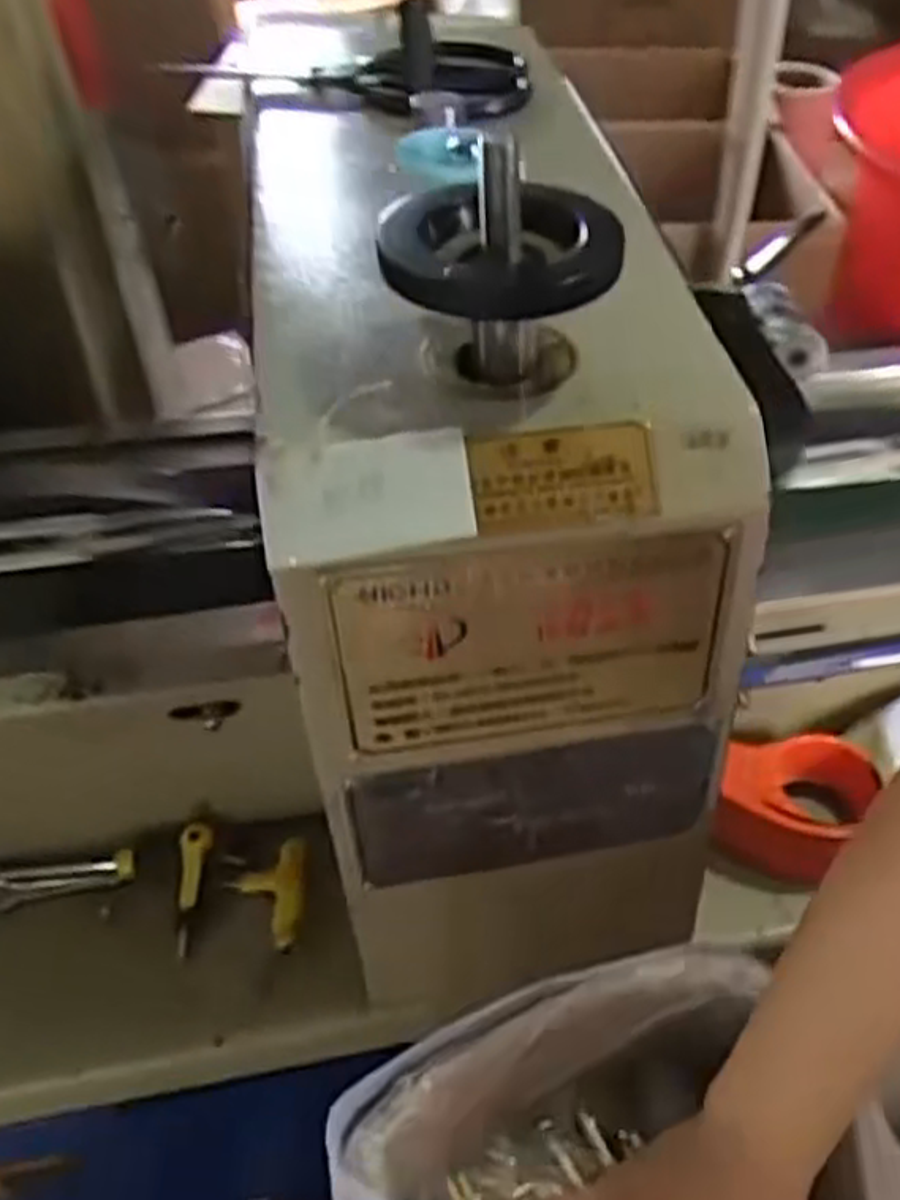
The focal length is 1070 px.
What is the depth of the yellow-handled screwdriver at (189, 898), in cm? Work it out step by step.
Opposite edges: (189, 822), (184, 959)
Actual size across the line of sight ≈ 8.8 cm
Size in pixels = √((189 − 184)² + (959 − 822)²) = 137 px
Distance = focal length × actual size / size in pixels = 1070 × 8.8 / 137 = 68.7 cm
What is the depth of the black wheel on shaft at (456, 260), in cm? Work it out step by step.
Opposite edges: (376, 251), (623, 251)
Actual size across the line of sight ≈ 9.7 cm
Size in pixels = 623 − 376 = 247 px
Distance = focal length × actual size / size in pixels = 1070 × 9.7 / 247 = 42.0 cm
